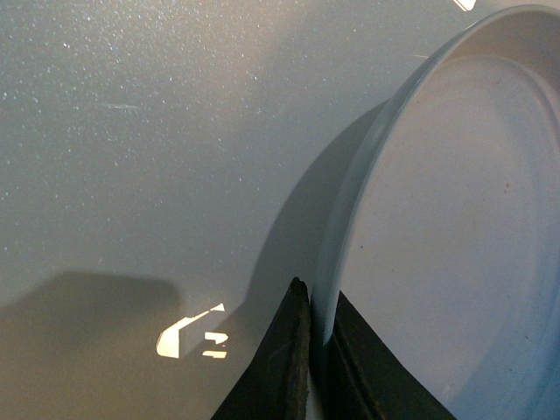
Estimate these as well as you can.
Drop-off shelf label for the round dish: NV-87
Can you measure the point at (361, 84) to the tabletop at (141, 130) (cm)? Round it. The point at (361, 84) and the tabletop at (141, 130) are 8 centimetres apart.
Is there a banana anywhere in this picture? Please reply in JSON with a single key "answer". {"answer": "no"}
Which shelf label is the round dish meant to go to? Shelf label NV-87
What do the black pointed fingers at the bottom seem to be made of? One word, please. Plastic
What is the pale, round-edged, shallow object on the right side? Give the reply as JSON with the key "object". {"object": "plate"}
